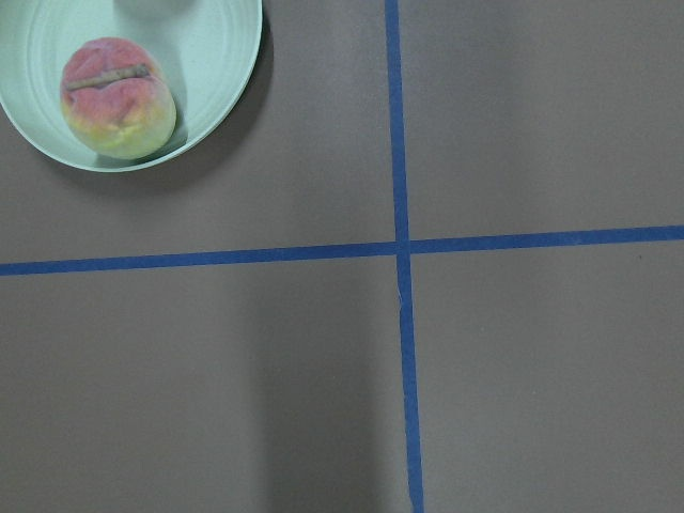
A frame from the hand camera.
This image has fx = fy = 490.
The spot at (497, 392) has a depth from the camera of 354 mm.
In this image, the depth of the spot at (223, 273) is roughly 388 mm.
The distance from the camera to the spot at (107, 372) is 396 mm.
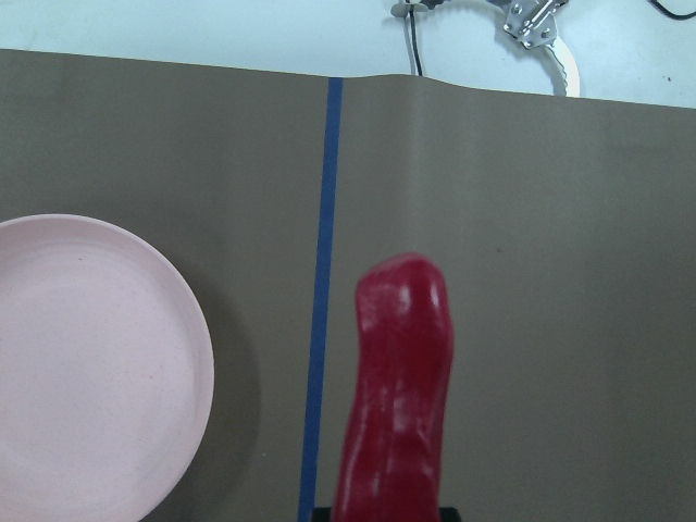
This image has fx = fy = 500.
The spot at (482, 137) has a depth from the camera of 360 mm.
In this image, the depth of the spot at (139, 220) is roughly 346 mm.
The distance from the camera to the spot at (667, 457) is 334 mm.
